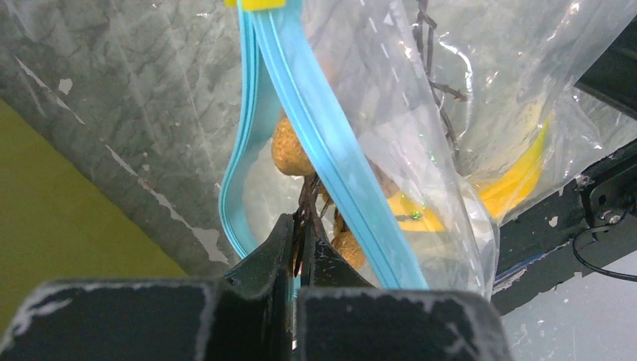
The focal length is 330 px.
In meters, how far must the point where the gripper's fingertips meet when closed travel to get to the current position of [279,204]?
0.086

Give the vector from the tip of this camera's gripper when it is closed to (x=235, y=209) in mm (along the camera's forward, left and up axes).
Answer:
(77, 51, -1)

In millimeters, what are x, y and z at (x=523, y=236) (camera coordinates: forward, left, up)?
(284, -182, -48)

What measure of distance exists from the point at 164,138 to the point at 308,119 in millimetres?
140

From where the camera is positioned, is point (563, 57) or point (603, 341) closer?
point (563, 57)

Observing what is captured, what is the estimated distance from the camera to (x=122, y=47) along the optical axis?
0.576 ft

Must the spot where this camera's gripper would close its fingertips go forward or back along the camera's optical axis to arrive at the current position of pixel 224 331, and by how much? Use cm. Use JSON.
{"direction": "back", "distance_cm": 11.2}

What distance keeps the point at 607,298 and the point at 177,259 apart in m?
0.430

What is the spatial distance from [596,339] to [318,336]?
0.503m

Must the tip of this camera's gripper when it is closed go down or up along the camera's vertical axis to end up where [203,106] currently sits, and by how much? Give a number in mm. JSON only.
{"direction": "up", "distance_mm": 63}

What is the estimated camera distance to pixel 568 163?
0.248 meters

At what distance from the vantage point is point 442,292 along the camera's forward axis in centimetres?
3.4

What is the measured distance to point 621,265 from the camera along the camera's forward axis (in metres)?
0.320

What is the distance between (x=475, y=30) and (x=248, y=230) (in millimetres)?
202

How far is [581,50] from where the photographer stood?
0.593 feet

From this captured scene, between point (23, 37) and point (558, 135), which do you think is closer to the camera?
point (23, 37)

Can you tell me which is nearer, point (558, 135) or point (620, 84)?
point (620, 84)

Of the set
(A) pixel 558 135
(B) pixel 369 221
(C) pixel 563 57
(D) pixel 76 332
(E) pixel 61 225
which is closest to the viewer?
(D) pixel 76 332

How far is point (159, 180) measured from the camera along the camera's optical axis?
211 millimetres

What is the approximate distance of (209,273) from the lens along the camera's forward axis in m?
0.249

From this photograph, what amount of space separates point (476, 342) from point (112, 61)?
0.696 feet

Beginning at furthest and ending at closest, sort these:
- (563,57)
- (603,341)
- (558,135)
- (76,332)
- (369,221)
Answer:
(603,341) > (558,135) > (563,57) > (369,221) > (76,332)

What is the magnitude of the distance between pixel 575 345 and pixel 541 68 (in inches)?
13.70

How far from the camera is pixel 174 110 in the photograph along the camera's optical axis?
0.636 feet

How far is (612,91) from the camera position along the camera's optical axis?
16.9cm

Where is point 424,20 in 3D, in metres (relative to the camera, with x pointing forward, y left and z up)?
(0.197, -0.066, 0.099)

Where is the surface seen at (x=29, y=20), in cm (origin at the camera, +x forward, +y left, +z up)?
(16.4, 14.7, 8.3)
